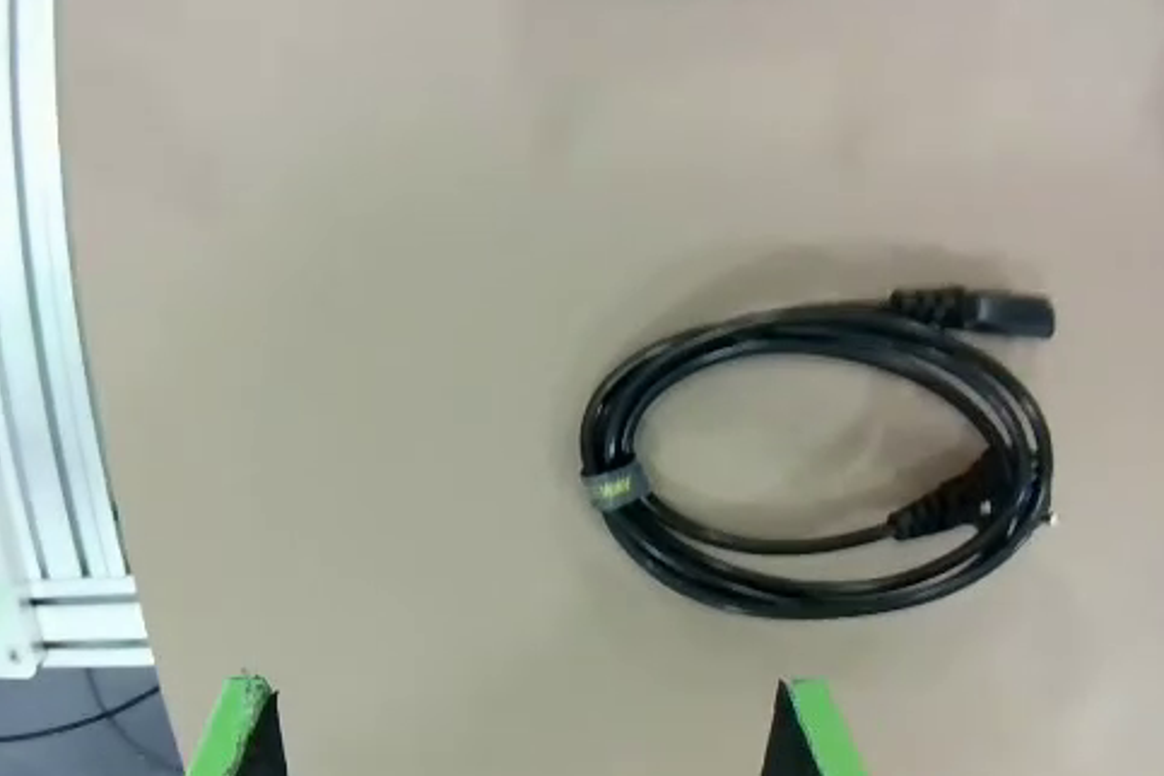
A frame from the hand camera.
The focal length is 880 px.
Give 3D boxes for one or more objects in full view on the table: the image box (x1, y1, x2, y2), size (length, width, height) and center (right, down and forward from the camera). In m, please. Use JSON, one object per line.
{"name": "coiled black power cable", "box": [578, 287, 1056, 619], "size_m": [0.173, 0.105, 0.044], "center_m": [0.088, 0.022, 0.289]}

